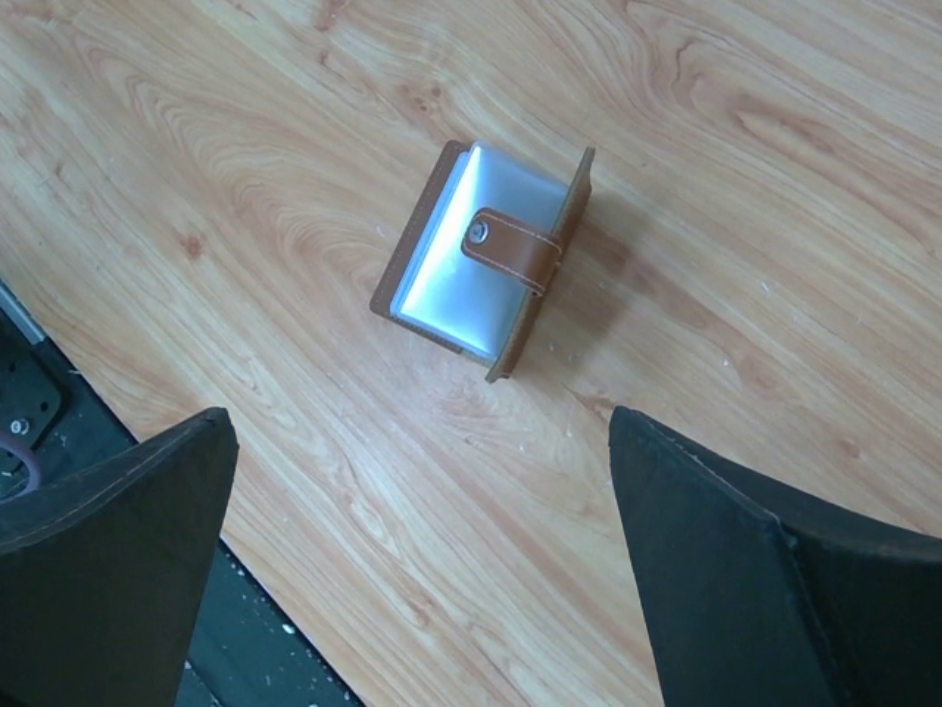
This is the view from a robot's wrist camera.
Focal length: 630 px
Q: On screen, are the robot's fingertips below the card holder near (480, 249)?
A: Yes.
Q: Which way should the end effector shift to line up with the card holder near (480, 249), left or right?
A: Right, I think.
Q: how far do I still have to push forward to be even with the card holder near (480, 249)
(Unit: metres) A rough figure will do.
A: 0.12 metres from the fingertips.
